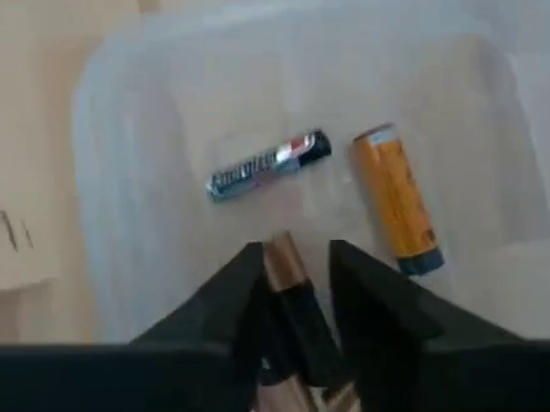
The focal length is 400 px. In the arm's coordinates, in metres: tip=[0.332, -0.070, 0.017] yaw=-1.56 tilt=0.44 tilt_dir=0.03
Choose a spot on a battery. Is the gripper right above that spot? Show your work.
Battery: pixel (294, 297)
Spot straight below the gripper: (297, 260)
Error right in the image ≈ -0.001 m
Error up in the image ≈ -0.011 m
Image right, in the arm's axes = (cos(yaw), sin(yaw)) = (cos(-1.56), sin(-1.56)) = (0.011, -1.000)
Image up, in the arm's axes = (-sin(yaw), cos(yaw)) = (1.000, 0.011)
Move = error right × image right + error up × image up = -0.001 × (0.011, -1.000) + (-0.011) × (1.000, 0.011) = (-0.011, 0.001) m
New position = tip + move = (0.332, -0.070) + (-0.011, 0.001) = (0.321, -0.069) m
Distance to move = √((-0.011)² + 0.001²) = 0.011 m
Lined up (within 0.02 m)? 0.011 < 0.02, so yes
